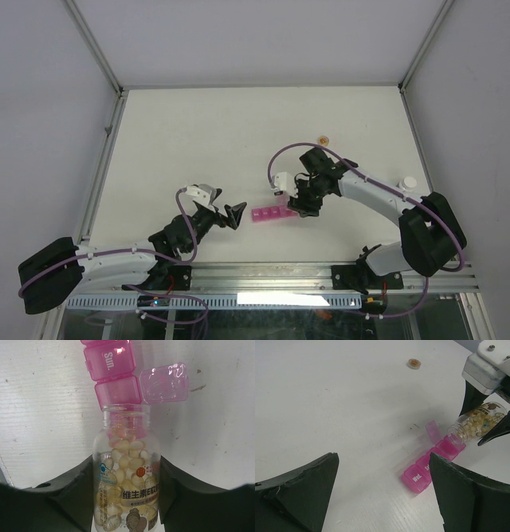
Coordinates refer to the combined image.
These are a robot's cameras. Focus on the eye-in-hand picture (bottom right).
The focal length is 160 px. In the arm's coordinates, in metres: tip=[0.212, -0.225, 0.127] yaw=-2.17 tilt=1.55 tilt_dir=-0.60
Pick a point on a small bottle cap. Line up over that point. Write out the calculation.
Small bottle cap: pixel (414, 363)
Spot straight below the gripper: (369, 494)
Error right in the picture: about 0.105 m
Error up in the picture: about 0.384 m
Picture right, in the arm's axes = (cos(yaw), sin(yaw)) = (cos(-2.17), sin(-2.17)) = (-0.564, -0.826)
Picture up, in the arm's axes = (-sin(yaw), cos(yaw)) = (0.826, -0.564)
Move = error right * picture right + error up * picture up = 0.105 * (-0.564, -0.826) + 0.384 * (0.826, -0.564) = (0.258, -0.303) m
Target = tip + move = (0.212, -0.225) + (0.258, -0.303) = (0.470, -0.528) m
Length of the move = sqrt(0.258^2 + (-0.303)^2) = 0.398 m
Lined up to begin with (within 0.02 m)? 0.398 >= 0.02, so no
